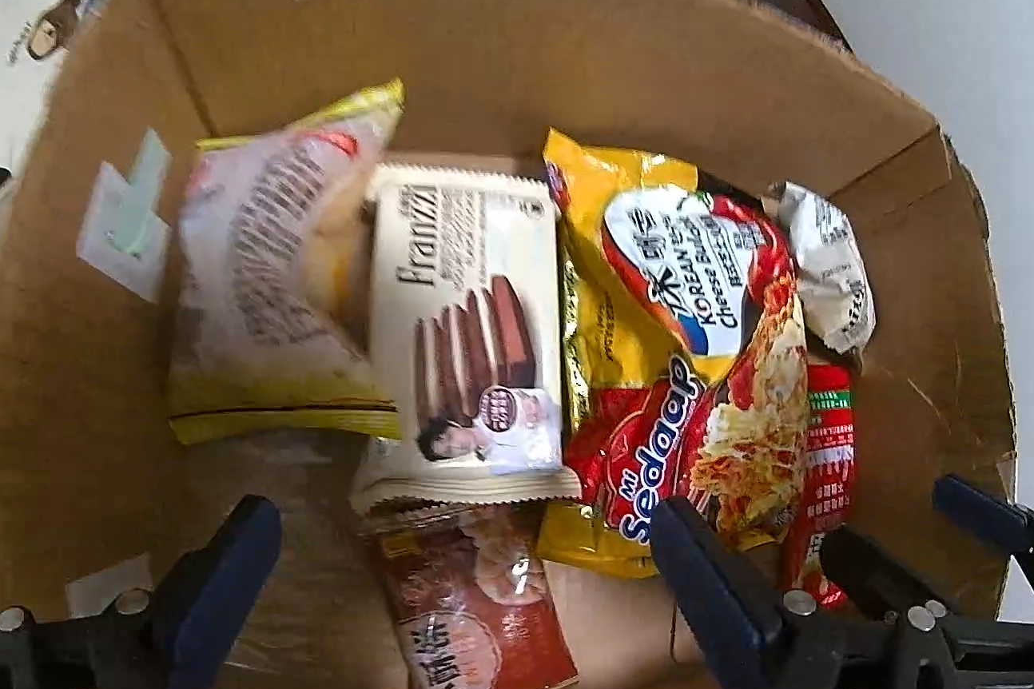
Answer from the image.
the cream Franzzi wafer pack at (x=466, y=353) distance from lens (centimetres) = 14.8
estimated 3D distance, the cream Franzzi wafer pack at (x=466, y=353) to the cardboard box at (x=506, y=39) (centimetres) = 10.0
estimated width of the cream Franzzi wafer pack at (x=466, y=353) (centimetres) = 5.9
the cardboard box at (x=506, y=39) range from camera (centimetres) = 13.0
